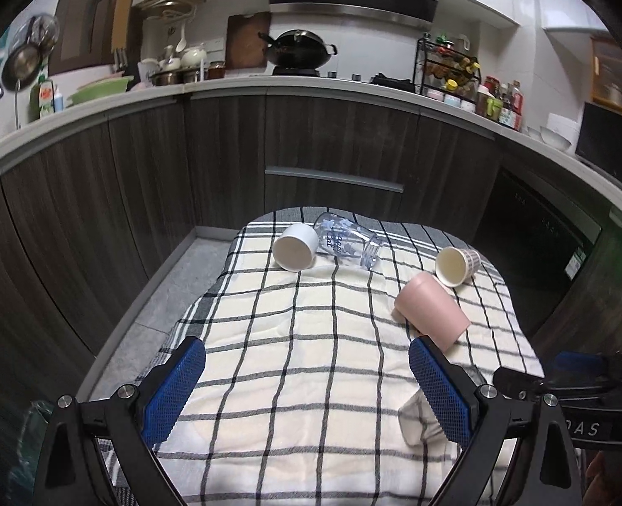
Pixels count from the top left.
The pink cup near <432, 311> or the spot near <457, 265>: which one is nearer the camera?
The pink cup.
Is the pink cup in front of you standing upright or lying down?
Lying on its side
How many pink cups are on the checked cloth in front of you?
There is one pink cup on the cloth.
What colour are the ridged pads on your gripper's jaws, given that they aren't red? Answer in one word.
Blue
